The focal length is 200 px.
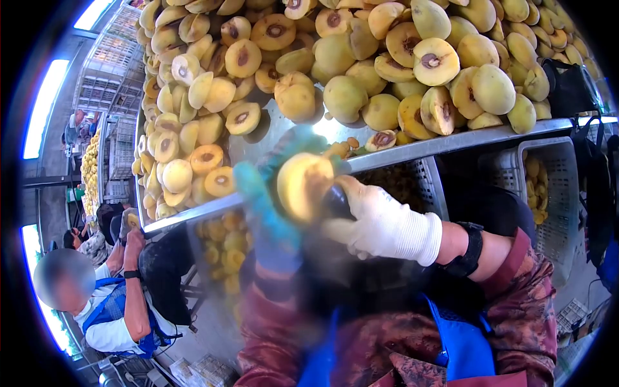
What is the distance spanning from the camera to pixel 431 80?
0.184m

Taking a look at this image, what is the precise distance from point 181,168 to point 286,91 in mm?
228

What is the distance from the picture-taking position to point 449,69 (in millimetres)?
159

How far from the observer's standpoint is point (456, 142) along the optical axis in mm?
212

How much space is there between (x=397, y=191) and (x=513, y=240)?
17.87 inches

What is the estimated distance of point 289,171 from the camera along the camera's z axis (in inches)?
6.98

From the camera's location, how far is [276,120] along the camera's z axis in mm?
323

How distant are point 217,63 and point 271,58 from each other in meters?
0.111

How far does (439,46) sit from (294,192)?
240 mm

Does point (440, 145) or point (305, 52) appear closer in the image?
point (440, 145)

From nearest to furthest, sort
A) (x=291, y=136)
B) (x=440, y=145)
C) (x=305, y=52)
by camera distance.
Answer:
1. (x=291, y=136)
2. (x=440, y=145)
3. (x=305, y=52)

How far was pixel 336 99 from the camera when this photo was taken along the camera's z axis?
249mm

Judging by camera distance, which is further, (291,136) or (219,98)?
(219,98)

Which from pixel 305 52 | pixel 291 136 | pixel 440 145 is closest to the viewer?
pixel 291 136

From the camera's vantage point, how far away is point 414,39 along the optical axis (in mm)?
177

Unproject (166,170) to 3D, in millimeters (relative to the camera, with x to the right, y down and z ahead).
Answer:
(-292, -49, 273)

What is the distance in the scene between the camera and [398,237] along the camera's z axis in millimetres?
171

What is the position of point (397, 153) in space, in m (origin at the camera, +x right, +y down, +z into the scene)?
(0.089, -0.055, 0.235)

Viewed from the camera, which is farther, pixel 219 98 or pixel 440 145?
pixel 219 98

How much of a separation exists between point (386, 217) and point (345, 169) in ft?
0.308

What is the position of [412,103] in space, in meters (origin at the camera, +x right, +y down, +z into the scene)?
(0.115, -0.128, 0.228)

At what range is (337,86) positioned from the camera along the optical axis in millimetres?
244

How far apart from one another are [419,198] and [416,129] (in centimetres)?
38.1
